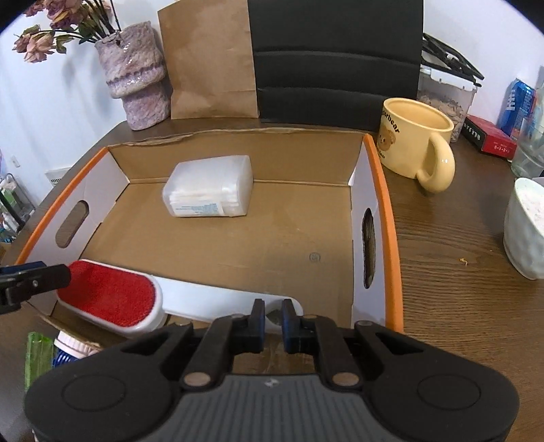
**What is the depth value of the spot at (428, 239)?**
21.8 centimeters

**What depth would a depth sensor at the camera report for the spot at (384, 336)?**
8.0 centimeters

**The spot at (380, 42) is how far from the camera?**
24.1 centimeters

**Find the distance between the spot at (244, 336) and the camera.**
9.0 centimeters

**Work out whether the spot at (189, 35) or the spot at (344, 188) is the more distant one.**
the spot at (189, 35)

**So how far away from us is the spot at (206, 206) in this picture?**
23.9 centimeters

